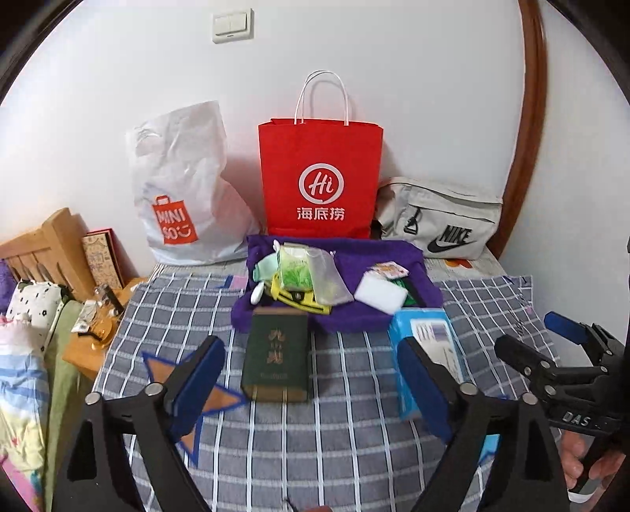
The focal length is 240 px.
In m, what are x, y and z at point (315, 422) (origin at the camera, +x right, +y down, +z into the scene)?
(0.006, 0.191, 0.271)

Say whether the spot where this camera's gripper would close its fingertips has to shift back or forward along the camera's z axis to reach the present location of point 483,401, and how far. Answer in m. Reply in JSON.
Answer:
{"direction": "back", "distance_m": 0.071}

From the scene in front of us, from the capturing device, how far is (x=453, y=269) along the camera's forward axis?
51.1 centimetres

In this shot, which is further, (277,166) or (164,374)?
(277,166)

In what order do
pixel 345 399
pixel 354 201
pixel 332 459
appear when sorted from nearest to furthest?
pixel 332 459
pixel 345 399
pixel 354 201

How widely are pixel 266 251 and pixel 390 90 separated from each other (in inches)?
18.13

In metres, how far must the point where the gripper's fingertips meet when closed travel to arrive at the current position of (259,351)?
0.176

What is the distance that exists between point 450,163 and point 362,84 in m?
0.306

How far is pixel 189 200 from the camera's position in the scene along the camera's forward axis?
357 mm

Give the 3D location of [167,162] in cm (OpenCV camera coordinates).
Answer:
(-23.4, -18.0, 31.2)

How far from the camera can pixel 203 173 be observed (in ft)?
1.129

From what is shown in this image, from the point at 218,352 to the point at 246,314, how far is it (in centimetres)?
26.1

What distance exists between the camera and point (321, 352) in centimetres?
35.2

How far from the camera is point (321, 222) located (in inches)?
19.55

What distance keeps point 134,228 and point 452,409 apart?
2.708ft

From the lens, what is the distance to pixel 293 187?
1.462ft

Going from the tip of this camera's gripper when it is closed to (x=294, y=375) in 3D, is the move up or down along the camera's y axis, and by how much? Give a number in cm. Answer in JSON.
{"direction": "down", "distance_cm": 8.2}

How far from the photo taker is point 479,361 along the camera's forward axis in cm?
31.9

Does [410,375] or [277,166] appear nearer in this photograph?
[410,375]

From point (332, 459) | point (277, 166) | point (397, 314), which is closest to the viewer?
point (332, 459)

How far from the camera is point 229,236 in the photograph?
450 millimetres

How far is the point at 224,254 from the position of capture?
467 millimetres

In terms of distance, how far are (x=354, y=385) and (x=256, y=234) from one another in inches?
13.53

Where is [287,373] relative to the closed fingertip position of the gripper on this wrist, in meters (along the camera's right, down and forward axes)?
(-0.027, 0.081, 0.132)

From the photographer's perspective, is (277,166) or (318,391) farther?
(277,166)

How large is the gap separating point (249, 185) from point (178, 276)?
27.3 cm

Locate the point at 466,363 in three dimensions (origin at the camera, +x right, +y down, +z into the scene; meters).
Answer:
(0.261, 0.152, 0.328)
